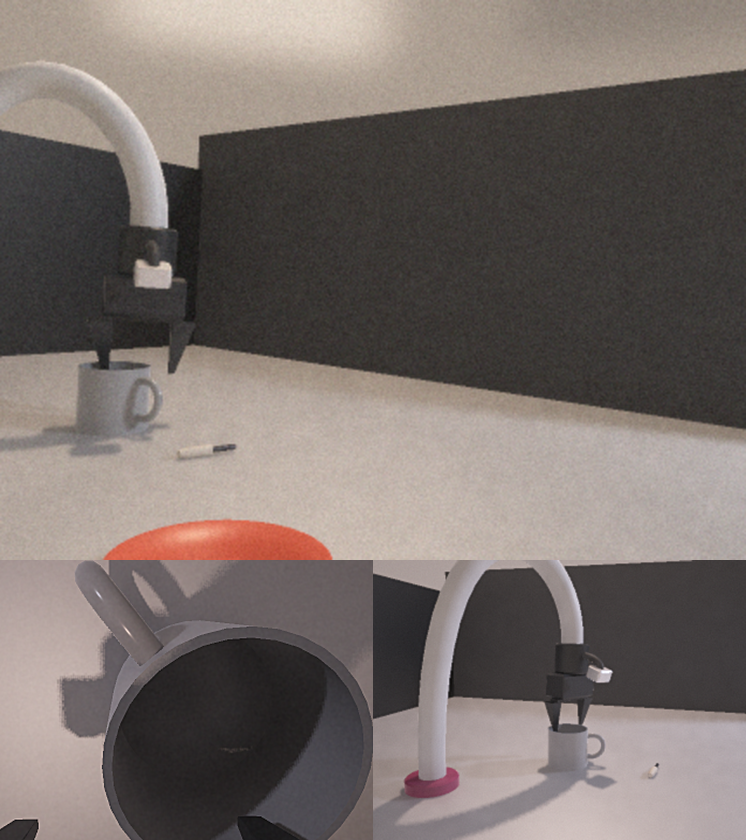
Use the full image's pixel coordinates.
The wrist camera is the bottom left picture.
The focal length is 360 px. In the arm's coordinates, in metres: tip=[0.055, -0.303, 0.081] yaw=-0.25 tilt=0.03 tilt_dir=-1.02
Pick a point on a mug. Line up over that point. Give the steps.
Mug: at (225, 735)
Going straight down, the gripper lands at: (135, 755)
Error right in the picture ≈ 0.046 m
Error up in the picture ≈ 0.012 m
Picture right, in the arm's axes = (cos(yaw), sin(yaw)) = (cos(-0.25), sin(-0.25)) = (0.969, -0.247)
Picture up, in the arm's axes = (-sin(yaw), cos(yaw)) = (0.247, 0.969)
Move = error right · picture right + error up · picture up = 0.046 · (0.969, -0.247) + 0.012 · (0.247, 0.969) = (0.048, 0.000) m
Goal = tip + move = (0.055, -0.303) + (0.048, 0.000) = (0.103, -0.303) m
Length of the move = √(0.048² + 0.000²) = 0.048 m
Lined up before the move (within 0.02 m)? 0.048 ≥ 0.02, so no
